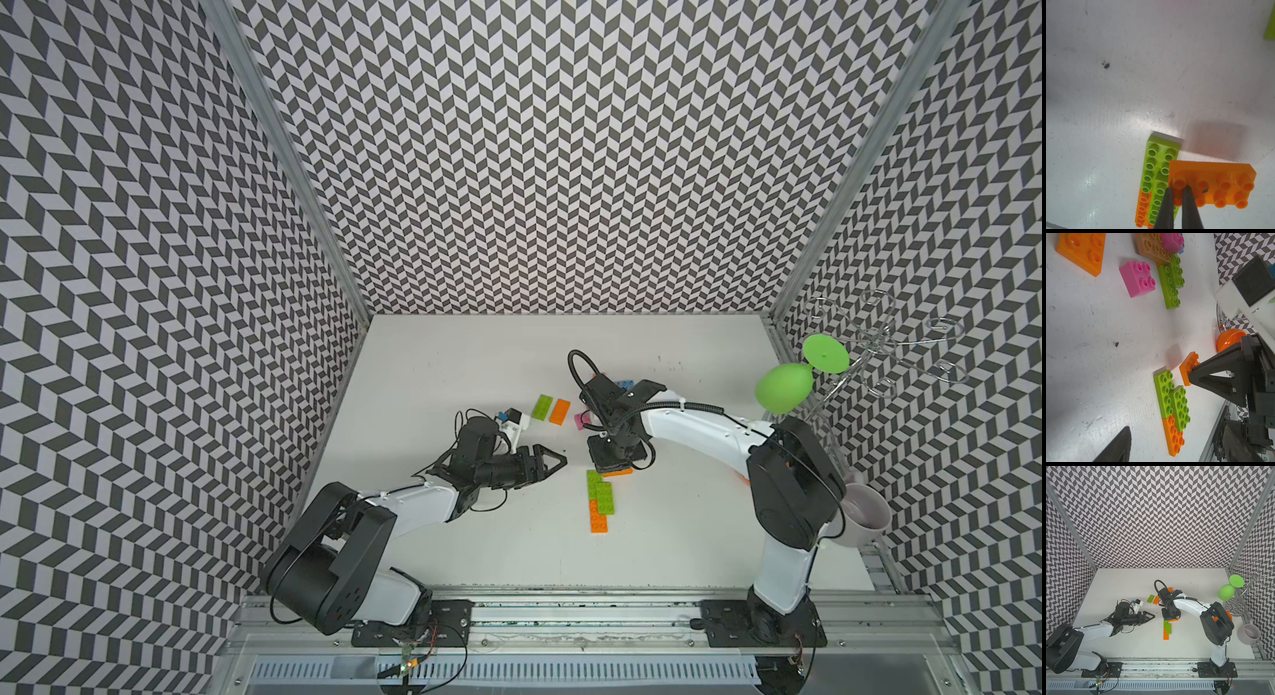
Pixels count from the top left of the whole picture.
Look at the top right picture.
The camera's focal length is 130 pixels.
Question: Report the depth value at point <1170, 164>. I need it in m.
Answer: approximately 0.098 m

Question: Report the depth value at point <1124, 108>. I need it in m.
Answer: approximately 0.124 m

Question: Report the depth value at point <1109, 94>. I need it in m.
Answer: approximately 0.120 m

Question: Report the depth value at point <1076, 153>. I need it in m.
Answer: approximately 0.153 m

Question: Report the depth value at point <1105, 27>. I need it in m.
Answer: approximately 0.101 m

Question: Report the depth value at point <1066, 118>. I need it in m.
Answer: approximately 0.137 m

